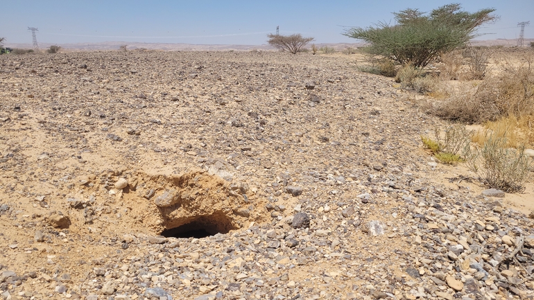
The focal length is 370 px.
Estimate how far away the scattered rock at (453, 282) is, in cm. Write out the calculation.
Opposite edges: (445, 277), (462, 289)
Actual size ≈ 13.8 cm
Size in pixels = √((462 − 445)² + (289 − 277)²) = 21 px
Distance from the camera = focal length × actual size / size in pixels = 370 × 13.8 / 21 = 243.1 cm
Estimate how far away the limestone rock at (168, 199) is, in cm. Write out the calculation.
Opposite edges: (155, 204), (178, 192)
Actual size ≈ 26.9 cm
Size in pixels = √((178 − 155)² + (204 − 192)²) = 26 px
Distance from the camera = focal length × actual size / size in pixels = 370 × 26.9 / 26 = 382.8 cm
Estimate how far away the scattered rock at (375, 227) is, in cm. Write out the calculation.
Opposite edges: (364, 229), (385, 229)
Actual size ≈ 17.7 cm
Size in pixels = 385 − 364 = 21 px
Distance from the camera = focal length × actual size / size in pixels = 370 × 17.7 / 21 = 311.9 cm
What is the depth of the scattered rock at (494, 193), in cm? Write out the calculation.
Opposite edges: (482, 192), (505, 193)
Actual size ≈ 23.0 cm
Size in pixels = √((505 − 482)² + (193 − 192)²) = 23 px
Distance from the camera = focal length × actual size / size in pixels = 370 × 23.0 / 23 = 370.0 cm
